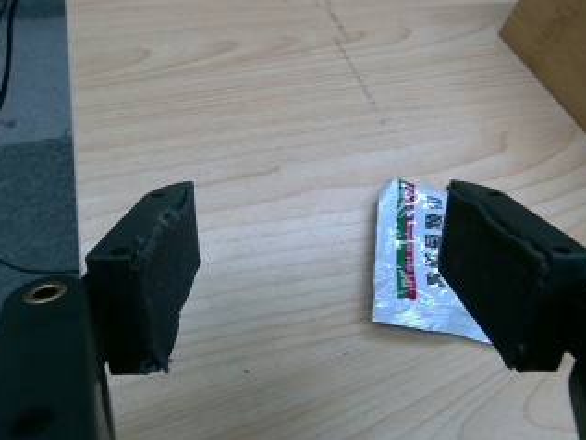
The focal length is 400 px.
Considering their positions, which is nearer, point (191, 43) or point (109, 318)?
point (109, 318)

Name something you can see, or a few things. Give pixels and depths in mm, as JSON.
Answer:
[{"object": "packet", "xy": [411, 267], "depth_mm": 163}]

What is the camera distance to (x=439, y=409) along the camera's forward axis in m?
0.14

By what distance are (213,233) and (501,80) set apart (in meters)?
0.20

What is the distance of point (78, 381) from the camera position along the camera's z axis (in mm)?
53

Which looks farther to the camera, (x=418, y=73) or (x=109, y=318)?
(x=418, y=73)

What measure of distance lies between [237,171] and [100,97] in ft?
0.27

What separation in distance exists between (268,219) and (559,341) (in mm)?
119

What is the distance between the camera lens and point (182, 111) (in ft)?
0.66

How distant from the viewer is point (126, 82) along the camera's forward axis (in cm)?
20.8

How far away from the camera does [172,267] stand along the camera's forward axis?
3.51 inches

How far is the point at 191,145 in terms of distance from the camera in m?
0.19

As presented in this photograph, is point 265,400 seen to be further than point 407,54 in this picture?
No

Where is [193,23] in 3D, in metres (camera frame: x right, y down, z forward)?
(-0.060, -0.118, 0.239)

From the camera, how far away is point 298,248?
0.559 feet

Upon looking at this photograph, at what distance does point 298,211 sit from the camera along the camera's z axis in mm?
180

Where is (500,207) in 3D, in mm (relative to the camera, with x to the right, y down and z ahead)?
(47, -3, 90)
